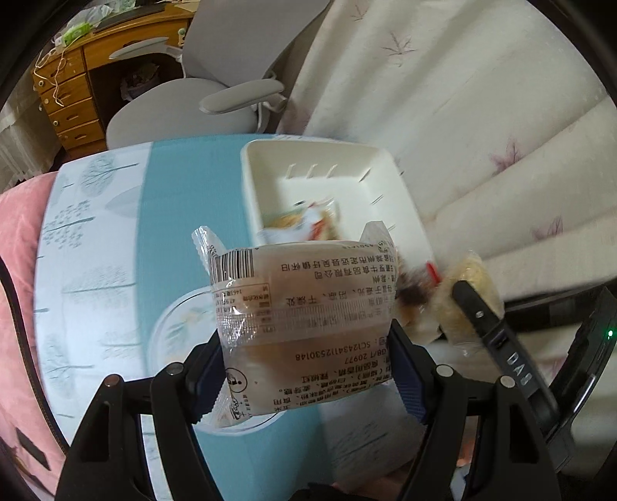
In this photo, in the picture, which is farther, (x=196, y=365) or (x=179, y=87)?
(x=179, y=87)

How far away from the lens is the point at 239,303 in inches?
3.40

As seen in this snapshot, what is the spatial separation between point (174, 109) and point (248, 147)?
22.64 inches

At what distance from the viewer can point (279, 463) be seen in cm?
24.7

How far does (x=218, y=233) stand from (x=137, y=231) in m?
0.13

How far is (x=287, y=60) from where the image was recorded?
0.50 meters

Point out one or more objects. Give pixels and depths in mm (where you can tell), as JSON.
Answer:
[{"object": "small table", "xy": [116, 239], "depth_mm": 267}, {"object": "white plastic bin", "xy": [266, 181], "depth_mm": 363}, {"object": "clear-wrapped bun", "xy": [305, 316]}, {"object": "round clear plate", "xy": [174, 332]}, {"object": "grey office chair", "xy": [216, 96], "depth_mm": 363}, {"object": "wooden desk", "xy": [73, 100]}]

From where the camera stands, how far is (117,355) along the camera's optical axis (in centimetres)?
22.4

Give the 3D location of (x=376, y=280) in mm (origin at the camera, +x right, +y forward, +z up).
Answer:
(31, 103, -9)

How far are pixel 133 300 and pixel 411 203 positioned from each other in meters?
0.43

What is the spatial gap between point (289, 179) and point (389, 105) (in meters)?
0.24

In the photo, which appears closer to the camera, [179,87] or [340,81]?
[340,81]

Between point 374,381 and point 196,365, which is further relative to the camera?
point 374,381

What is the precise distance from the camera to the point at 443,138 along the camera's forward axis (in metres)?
0.28

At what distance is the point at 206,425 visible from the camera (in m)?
0.24

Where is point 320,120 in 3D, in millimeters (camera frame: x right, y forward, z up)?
(28, 451, 305)

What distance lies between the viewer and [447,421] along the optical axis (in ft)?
0.15

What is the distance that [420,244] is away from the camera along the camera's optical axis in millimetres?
340
